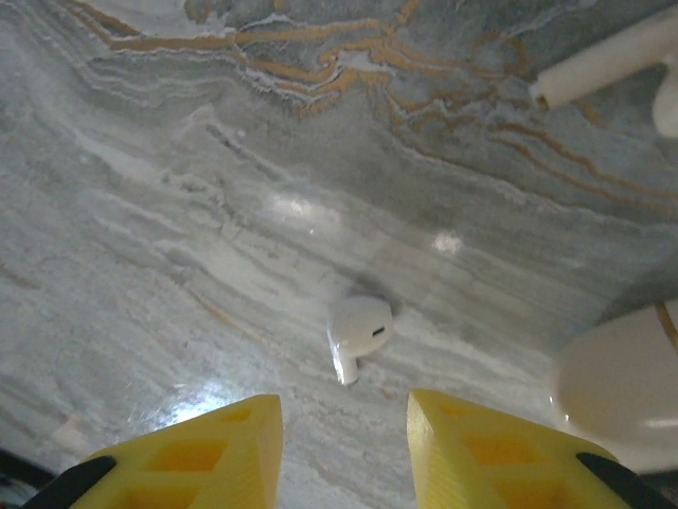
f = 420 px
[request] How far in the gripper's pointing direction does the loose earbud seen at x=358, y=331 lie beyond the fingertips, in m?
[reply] 0.013 metres
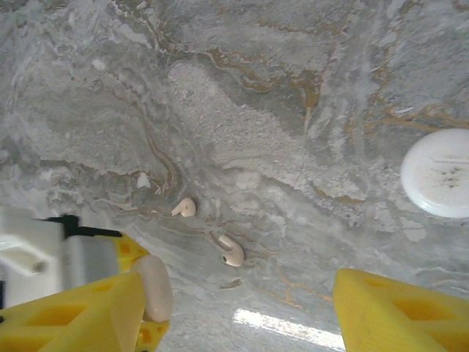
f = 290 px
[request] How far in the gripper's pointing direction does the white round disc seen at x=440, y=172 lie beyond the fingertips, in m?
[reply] 0.070 metres
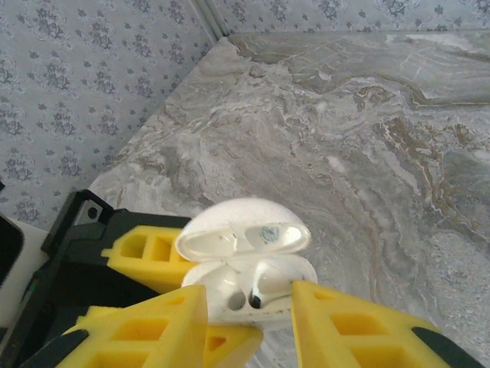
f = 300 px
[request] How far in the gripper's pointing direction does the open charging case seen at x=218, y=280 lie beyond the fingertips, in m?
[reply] 0.011 metres
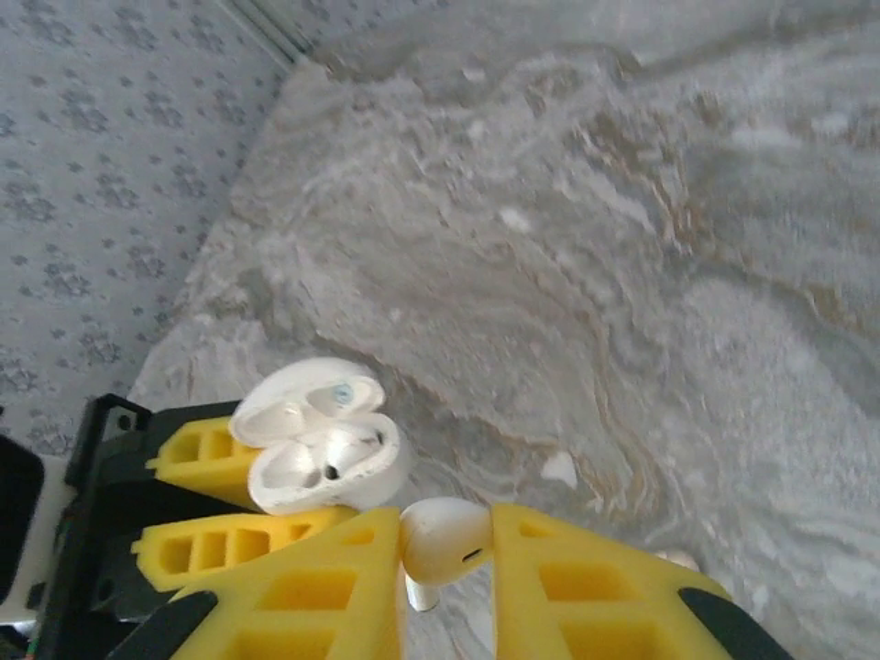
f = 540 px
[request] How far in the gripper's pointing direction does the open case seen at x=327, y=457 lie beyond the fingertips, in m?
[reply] 0.057 metres
